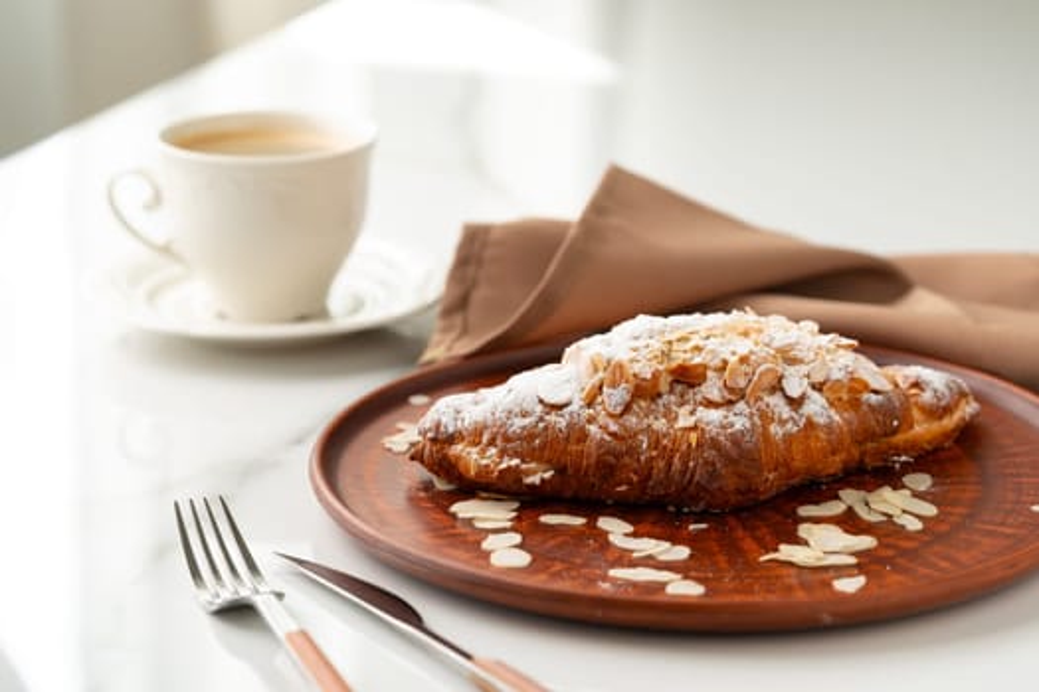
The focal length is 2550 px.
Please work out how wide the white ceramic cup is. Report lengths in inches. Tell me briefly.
roughly 3.4 in

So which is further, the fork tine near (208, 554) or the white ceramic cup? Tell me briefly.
The white ceramic cup, I'd say.

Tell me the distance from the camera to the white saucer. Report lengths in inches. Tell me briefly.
Roughly 43.9 in from the viewpoint.

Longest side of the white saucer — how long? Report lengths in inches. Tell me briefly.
Somewhere around 5.5 in.

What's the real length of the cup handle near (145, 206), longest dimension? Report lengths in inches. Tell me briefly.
I'd guess 1.8 in.

